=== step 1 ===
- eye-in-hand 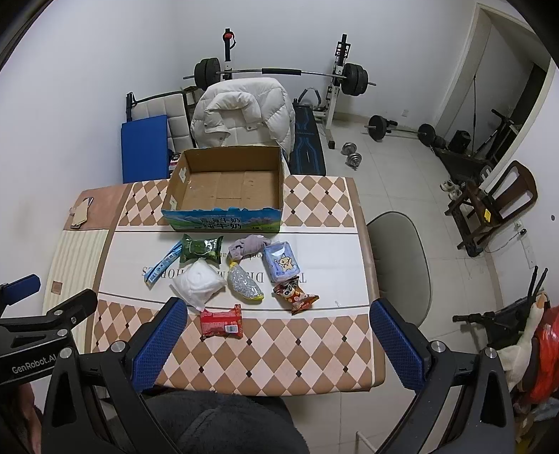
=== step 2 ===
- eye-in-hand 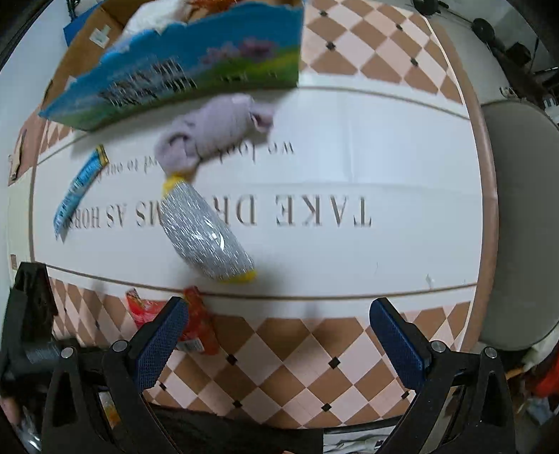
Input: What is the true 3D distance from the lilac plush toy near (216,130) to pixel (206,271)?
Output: 12.3 centimeters
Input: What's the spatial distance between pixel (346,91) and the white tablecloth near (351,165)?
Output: 8.5 centimeters
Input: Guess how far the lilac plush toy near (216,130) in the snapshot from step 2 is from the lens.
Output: 17.3 centimeters
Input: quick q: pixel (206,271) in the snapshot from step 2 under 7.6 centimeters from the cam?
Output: no
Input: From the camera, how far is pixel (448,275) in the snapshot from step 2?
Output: 18.8 centimeters
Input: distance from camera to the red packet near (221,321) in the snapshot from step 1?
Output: 46.6 centimeters
